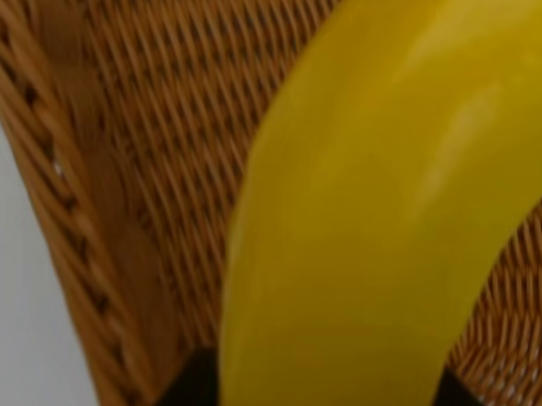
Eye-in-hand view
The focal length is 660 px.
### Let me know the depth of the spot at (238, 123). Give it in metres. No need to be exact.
Its depth is about 0.23 m.

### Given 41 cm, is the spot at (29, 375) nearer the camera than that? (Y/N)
Y

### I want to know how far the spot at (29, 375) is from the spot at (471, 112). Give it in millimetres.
approx 196 mm

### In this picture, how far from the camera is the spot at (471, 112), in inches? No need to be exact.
I'd estimate 3 in.

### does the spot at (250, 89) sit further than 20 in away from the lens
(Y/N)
N

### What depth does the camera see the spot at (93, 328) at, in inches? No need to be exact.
It's about 6 in away.

